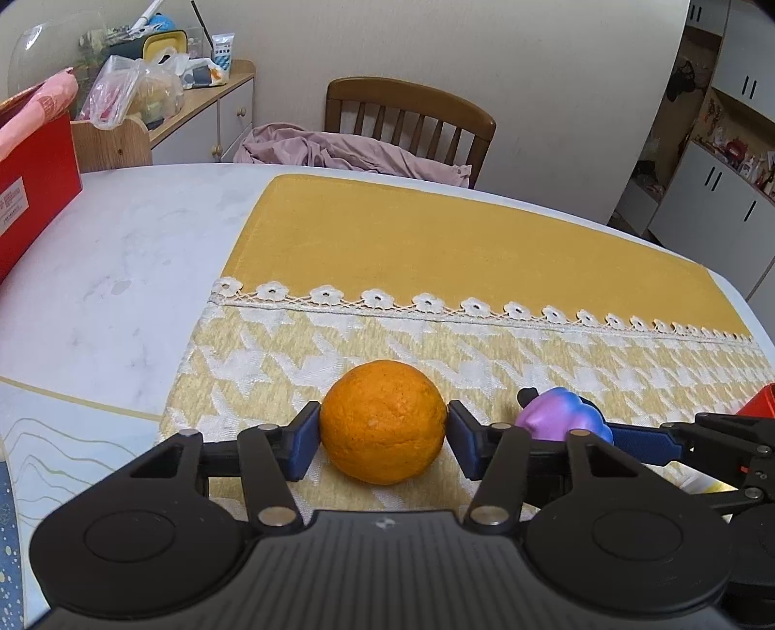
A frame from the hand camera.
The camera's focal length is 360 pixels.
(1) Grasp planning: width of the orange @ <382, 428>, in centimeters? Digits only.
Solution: 4.9
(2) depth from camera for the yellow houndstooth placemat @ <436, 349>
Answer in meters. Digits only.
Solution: 0.223
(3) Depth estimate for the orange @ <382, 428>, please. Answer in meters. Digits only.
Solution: 0.124
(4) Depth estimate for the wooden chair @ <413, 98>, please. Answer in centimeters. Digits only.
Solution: 80.2
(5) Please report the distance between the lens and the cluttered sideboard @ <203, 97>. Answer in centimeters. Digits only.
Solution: 52.8
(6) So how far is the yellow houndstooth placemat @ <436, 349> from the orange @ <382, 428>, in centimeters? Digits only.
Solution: 10.6
